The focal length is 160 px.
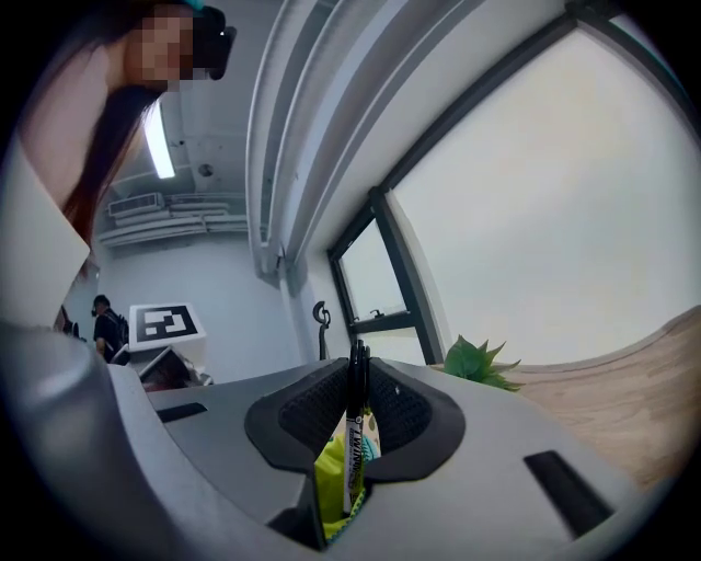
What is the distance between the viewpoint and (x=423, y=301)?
0.910 metres

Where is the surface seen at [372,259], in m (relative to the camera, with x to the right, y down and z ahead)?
(0.146, -0.162, 1.320)

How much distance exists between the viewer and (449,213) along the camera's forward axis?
0.763 m

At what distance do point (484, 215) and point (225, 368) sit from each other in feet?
9.919

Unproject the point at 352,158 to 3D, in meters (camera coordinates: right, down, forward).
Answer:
(-0.016, -0.688, 0.819)

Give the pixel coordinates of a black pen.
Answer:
(353, 439)

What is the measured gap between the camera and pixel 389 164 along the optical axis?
3.016 feet

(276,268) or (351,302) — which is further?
(276,268)

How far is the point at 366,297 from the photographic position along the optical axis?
147.8 centimetres

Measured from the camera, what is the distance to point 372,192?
1094mm

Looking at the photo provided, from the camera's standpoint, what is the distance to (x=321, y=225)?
1.377 metres

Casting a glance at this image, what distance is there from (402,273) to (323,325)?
0.688 metres

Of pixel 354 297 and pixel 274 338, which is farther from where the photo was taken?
pixel 274 338

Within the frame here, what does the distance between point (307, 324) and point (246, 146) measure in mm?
1997

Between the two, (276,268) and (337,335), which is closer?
(337,335)

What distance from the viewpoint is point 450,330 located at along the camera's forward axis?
0.844m

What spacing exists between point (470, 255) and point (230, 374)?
286.1cm

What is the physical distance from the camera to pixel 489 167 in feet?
1.769
